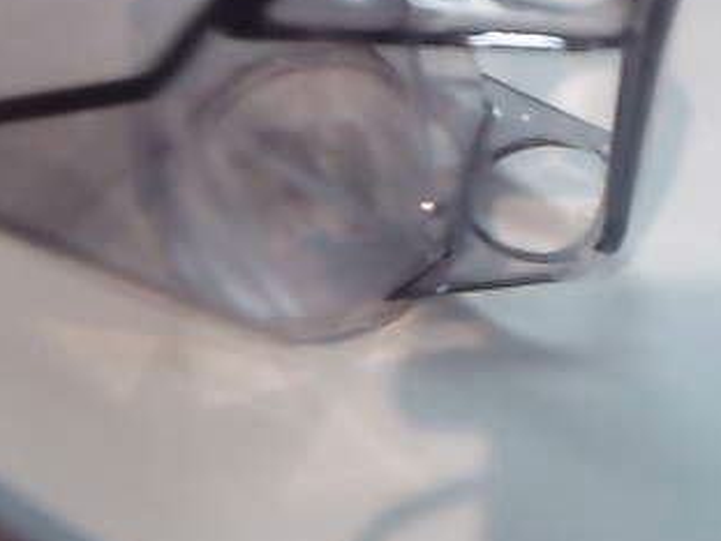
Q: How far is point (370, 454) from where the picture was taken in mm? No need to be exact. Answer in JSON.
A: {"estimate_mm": 184}
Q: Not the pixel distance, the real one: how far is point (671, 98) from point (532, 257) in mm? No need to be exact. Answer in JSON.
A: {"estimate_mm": 38}
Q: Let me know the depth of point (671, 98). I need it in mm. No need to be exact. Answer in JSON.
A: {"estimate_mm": 188}
